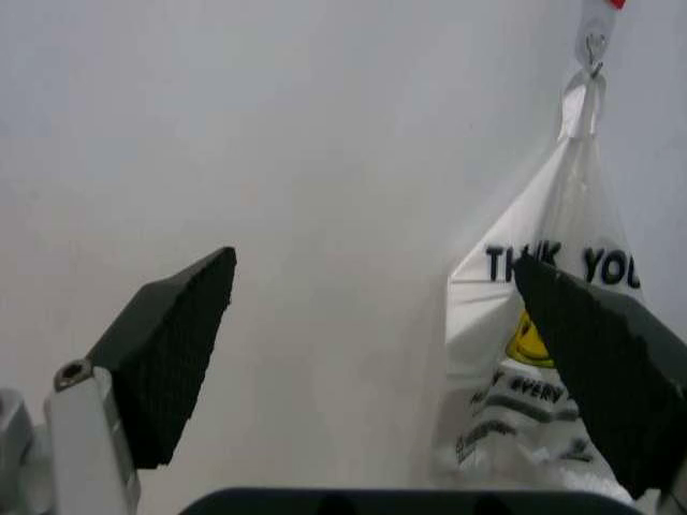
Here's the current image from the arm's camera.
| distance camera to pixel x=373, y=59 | 38.6 cm. |
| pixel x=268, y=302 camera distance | 44.1 cm. |
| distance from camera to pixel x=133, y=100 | 37.6 cm. |
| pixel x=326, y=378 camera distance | 47.1 cm. |
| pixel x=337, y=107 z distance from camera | 39.5 cm. |
